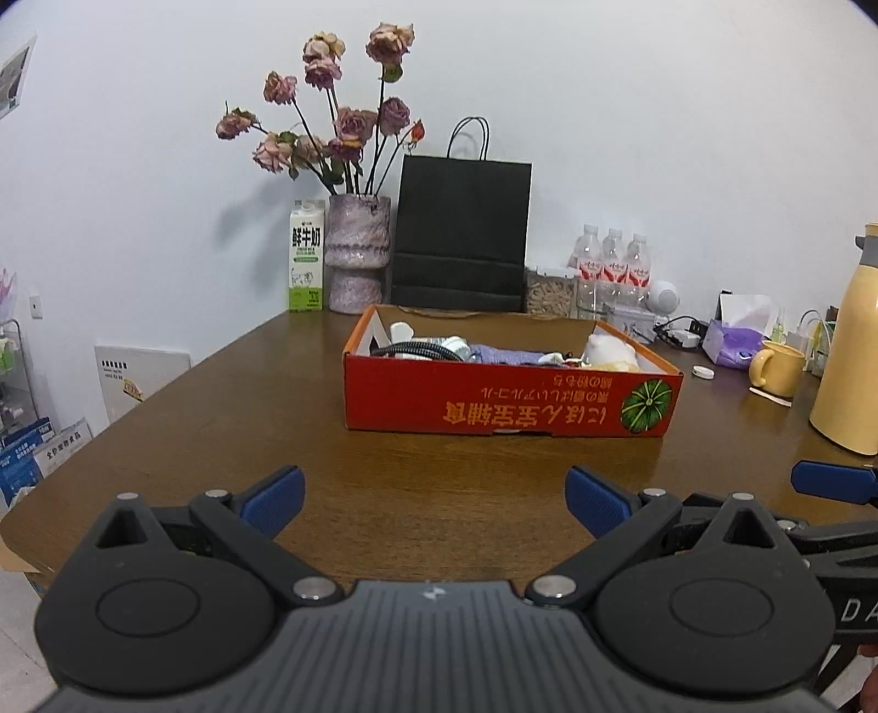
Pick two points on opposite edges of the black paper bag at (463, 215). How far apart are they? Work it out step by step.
Actual size ≈ 24.7 cm
Edge pixels: (397, 211), (527, 219)
Apparent size = √((527 − 397)² + (219 − 211)²) = 130 px
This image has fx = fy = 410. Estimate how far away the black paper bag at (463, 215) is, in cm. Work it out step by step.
Depth = focal length × actual size / apparent size = 410 × 24.7 / 130 = 77.9 cm
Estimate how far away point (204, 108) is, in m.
0.759
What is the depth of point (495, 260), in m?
0.761
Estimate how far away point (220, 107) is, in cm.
76.0
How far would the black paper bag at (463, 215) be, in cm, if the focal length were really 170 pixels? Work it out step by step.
Depth = focal length × actual size / apparent size = 170 × 24.7 / 130 = 32.3 cm
